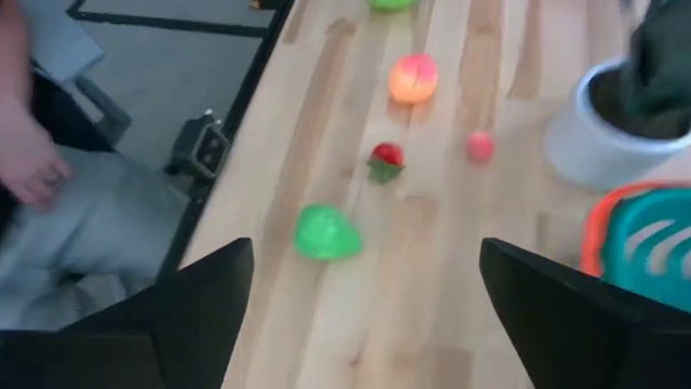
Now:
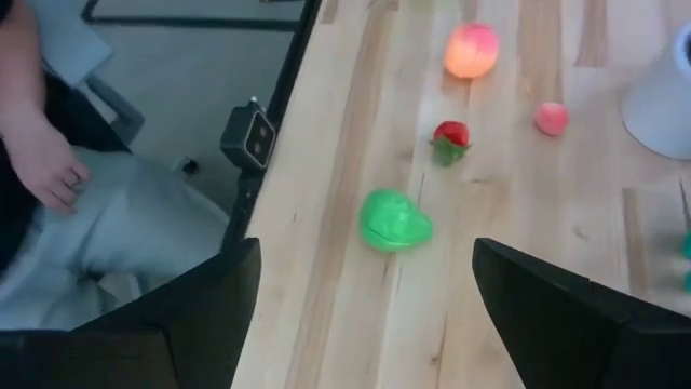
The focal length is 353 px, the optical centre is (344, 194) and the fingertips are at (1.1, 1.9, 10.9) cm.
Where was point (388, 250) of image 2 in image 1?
[319, 259]
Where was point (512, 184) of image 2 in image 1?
[440, 203]
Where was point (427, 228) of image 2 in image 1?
[356, 241]
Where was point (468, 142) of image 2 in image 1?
[402, 163]
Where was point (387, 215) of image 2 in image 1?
[316, 228]
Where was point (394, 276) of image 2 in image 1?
[324, 283]
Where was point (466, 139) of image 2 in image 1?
[401, 161]
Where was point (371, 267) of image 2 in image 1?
[304, 274]
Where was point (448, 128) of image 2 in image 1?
[383, 149]
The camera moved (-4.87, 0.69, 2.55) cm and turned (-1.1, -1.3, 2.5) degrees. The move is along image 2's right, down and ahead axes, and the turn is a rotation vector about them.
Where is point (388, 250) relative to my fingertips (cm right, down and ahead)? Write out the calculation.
Match in image 1: (319, 259)
Lens distortion: small
Without the rotation = (319, 259) rotated by (1.1, 1.3, -2.5) degrees = (330, 253)
Shift in x = 330 - 388 = -58 px
Pixels from centre = 330 - 344 = -14 px
Depth = (focal length × move right - pixels from centre × move ahead) / shift = (353 × (-4.87) - (-14) × 2.55) / (-58) = (-1719.11 - (-35.7)) / (-58) = -1683.41 / (-58) = 29.0 cm
Right of the camera = (x - centre x) × depth / focal length = (388 - 344) × 29.0 / 353 = 3.6 cm
Down from the camera = (y - centre y) × depth / focal length = (250 - 194) × 29.0 / 353 = 4.6 cm
From the fingertips = (right, down, depth) - fingertips = (3.6, 4.6, 29.0) - (1.1, 1.9, 10.9) = (2.5, 2.7, 18.1) cm
Would closing now pinch that exact spot? no
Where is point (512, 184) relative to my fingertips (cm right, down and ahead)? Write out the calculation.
Match in image 1: (440, 203)
Lens distortion: small
Without the rotation = (440, 203) rotated by (1.1, 1.3, -2.5) degrees = (449, 192)
Shift in x = 449 - 512 = -63 px
Pixels from centre = 449 - 344 = 105 px
Depth = (focal length × move right - pixels from centre × move ahead) / shift = (353 × (-4.87) - 105 × 2.55) / (-63) = (-1719.11 - 267.75) / (-63) = -1986.86 / (-63) = 31.5 cm
Right of the camera = (x - centre x) × depth / focal length = (512 - 344) × 31.5 / 353 = 15.0 cm
Down from the camera = (y - centre y) × depth / focal length = (184 - 194) × 31.5 / 353 = -0.9 cm
From the fingertips = (right, down, depth) - fingertips = (15.0, -0.9, 31.5) - (1.1, 1.9, 10.9) = (13.9, -2.8, 20.6) cm
Would closing now pinch that exact spot? no
